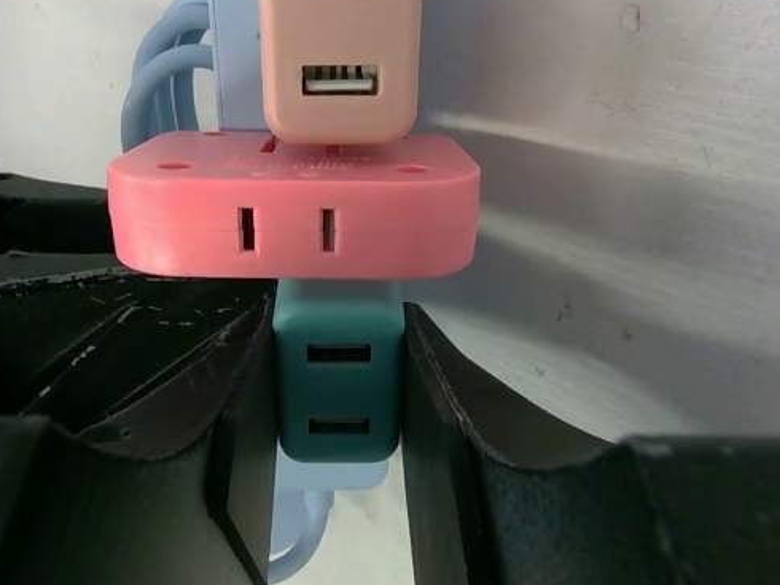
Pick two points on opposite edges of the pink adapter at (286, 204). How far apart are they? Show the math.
Actual size ≈ 6.1 cm
Endpoints: (108, 202), (477, 207)
Apparent size = sqrt((477 - 108)^2 + (207 - 202)^2) = 369 px
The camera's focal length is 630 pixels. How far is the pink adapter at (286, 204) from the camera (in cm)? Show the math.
Depth = focal length * actual size / apparent size = 630 * 6.1 / 369 = 10.4 cm
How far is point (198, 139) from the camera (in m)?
0.13
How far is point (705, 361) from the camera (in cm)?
12.4
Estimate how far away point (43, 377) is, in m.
0.14
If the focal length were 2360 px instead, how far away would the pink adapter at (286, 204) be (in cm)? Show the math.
Depth = focal length * actual size / apparent size = 2360 * 6.1 / 369 = 39.0 cm
